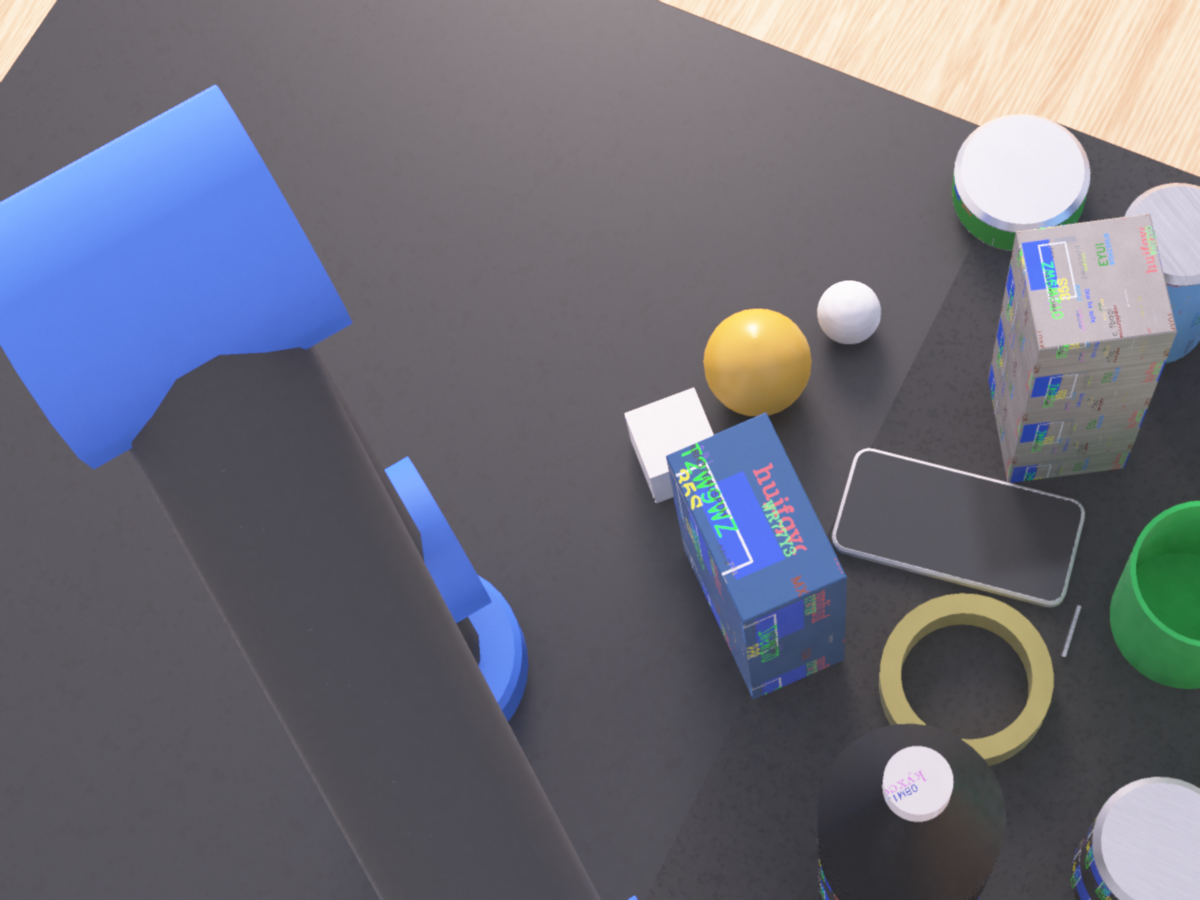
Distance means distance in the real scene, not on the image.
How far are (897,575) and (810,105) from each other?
0.334 metres

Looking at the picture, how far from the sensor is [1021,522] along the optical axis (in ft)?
4.070

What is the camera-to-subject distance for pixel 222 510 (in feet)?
2.147

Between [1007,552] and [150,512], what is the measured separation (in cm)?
54.1

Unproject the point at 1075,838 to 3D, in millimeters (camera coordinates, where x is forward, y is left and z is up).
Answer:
(1178, -274, -224)

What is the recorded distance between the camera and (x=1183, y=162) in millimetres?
2037

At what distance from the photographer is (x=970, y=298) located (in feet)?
4.284

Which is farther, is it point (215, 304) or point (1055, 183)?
point (1055, 183)

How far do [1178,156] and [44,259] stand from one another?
5.312 ft

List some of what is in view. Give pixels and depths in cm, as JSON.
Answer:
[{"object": "can", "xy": [1019, 178], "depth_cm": 129.4}, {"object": "block", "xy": [665, 435], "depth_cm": 124.6}]

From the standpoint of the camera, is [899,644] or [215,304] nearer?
[215,304]

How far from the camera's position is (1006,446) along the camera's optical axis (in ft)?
4.073

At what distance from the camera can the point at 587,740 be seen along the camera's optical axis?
1229 millimetres

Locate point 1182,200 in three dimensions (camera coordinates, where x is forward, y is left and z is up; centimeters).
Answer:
(118.2, -33.7, 14.4)

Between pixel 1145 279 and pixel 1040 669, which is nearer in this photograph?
pixel 1145 279

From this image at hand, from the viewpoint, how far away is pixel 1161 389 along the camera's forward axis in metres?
1.271

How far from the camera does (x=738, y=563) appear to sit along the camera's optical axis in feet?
3.558

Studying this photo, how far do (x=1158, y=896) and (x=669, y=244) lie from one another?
52.5 cm
